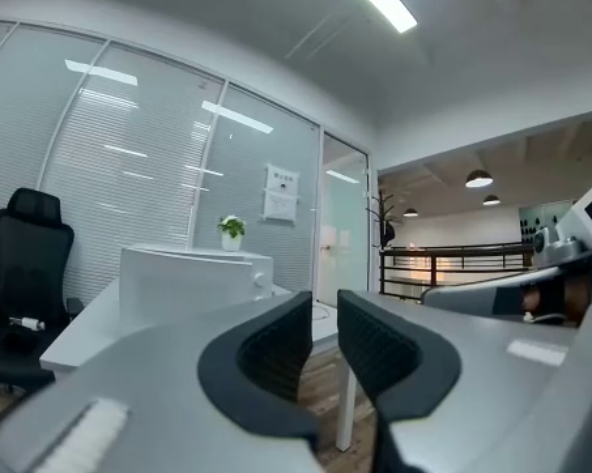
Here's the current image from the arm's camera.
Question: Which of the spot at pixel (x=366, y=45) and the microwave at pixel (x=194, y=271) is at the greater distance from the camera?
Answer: the spot at pixel (x=366, y=45)

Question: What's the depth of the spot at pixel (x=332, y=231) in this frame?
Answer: about 214.4 centimetres

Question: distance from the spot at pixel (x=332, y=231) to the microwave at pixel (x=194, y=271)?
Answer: about 179.5 centimetres

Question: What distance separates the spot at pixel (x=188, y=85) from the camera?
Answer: about 120.8 centimetres

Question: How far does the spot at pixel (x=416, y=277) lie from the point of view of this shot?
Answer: about 244.2 centimetres

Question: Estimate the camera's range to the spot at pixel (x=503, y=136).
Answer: about 115.3 centimetres

